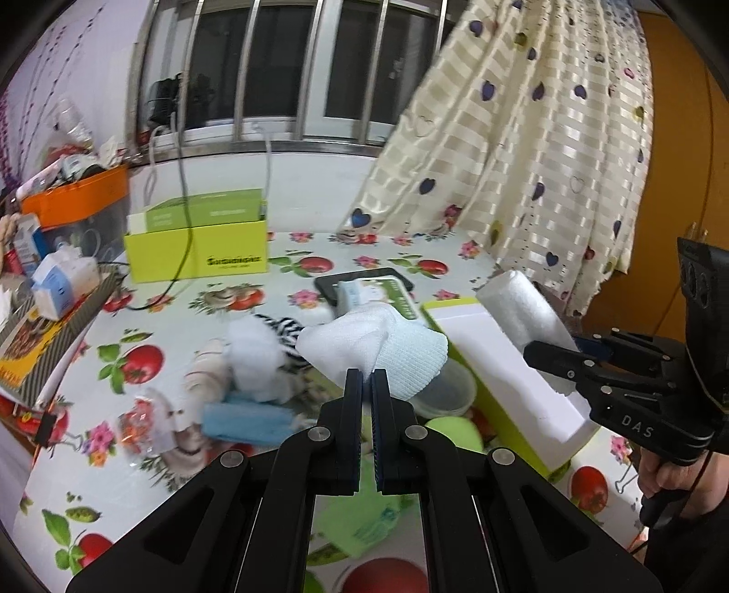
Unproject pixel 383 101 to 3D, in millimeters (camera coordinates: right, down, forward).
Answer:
(55, -519, 572)

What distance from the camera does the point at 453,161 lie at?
1.735 ft

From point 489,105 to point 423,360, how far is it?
607 millimetres

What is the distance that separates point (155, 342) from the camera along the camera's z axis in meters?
0.29

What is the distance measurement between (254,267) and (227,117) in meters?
0.39

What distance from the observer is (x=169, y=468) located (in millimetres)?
176

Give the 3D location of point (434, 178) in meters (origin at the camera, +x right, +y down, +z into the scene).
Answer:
(0.158, -0.280, 0.555)

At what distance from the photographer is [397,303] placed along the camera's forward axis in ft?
1.06

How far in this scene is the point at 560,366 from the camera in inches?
5.44

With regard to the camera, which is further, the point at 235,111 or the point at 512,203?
the point at 512,203

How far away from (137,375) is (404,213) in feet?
1.99

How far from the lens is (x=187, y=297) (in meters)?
0.38

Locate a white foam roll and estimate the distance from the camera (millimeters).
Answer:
(524, 306), 155 millimeters

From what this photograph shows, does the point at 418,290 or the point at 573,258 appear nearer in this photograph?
the point at 418,290

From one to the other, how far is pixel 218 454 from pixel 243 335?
0.379 ft

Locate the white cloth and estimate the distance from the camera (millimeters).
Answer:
[378, 347], 127 millimeters

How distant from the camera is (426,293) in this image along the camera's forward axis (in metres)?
0.48

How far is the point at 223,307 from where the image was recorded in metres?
0.38

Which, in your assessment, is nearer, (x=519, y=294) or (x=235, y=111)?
(x=519, y=294)

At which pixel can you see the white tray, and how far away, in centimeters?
(510,379), 32.9 centimeters
